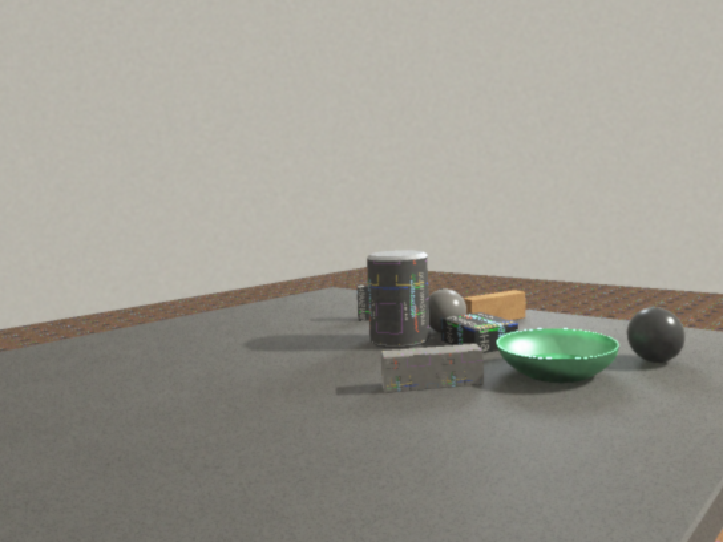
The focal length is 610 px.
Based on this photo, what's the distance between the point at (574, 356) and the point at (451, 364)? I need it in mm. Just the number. 147
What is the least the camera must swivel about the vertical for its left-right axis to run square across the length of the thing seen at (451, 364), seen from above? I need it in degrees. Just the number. 87
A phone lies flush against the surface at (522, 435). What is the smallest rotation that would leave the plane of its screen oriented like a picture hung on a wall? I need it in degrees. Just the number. 90
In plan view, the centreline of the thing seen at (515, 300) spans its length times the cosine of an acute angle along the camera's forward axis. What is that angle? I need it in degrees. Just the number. 64
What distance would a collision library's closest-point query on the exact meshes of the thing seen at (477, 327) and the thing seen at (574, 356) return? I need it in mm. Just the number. 41
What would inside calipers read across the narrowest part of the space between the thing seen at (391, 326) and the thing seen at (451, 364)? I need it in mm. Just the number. 126
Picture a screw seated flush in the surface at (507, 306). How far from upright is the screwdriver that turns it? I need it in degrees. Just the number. 90
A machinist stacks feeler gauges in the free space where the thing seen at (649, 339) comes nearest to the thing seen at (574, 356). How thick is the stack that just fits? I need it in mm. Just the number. 25
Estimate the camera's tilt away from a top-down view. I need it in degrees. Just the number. 82
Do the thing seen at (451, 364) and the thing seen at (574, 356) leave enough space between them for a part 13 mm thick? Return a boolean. True
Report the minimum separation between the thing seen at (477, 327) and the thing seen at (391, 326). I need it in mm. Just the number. 14
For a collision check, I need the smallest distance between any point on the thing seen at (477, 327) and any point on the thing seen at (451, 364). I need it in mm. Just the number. 80
